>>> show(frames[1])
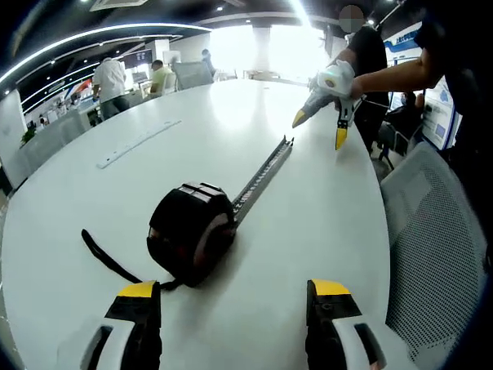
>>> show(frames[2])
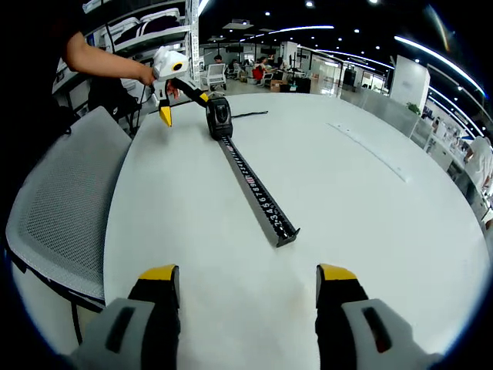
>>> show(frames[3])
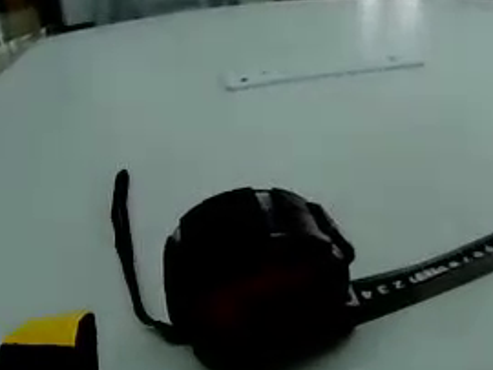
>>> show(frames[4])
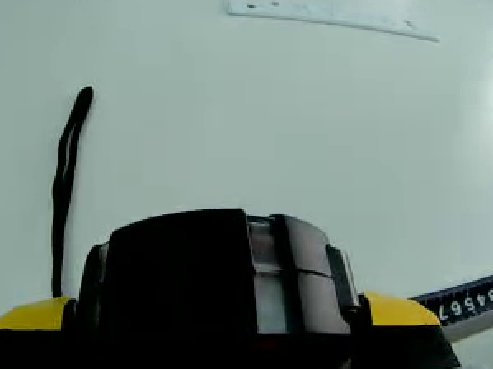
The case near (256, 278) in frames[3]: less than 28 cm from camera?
yes
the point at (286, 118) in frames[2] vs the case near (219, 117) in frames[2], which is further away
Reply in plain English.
I'd go with the point at (286, 118) in frames[2].
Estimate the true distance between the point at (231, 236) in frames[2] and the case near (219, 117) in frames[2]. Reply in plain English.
Roughly 24.6 cm in a straight line.
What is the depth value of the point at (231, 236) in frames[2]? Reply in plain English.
Close to 18.1 cm.
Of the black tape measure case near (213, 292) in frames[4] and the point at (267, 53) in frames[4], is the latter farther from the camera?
yes
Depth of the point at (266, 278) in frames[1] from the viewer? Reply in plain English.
That's 15.8 cm.
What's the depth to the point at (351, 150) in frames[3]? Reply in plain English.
Somewhere near 34.0 cm.
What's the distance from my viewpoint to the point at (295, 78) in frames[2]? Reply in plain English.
382.2 cm from the camera.
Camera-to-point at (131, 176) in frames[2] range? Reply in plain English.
25.8 cm from the camera.
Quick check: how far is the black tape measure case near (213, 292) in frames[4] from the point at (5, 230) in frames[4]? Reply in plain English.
Looks like 15.4 cm.
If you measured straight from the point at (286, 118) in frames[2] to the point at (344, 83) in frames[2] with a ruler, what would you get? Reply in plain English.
They're about 596.2 cm apart.
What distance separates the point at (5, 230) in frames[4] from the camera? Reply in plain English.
15.9 cm.
